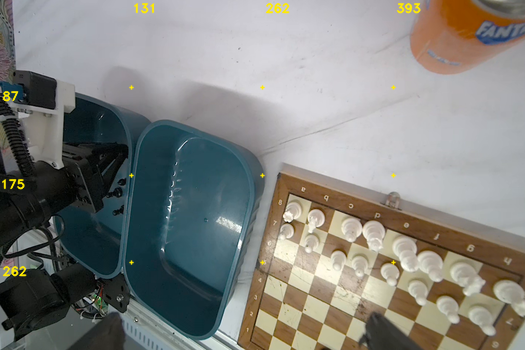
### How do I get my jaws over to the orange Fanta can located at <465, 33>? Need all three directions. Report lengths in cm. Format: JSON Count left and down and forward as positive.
{"left_cm": -12, "down_cm": -10, "forward_cm": 9}

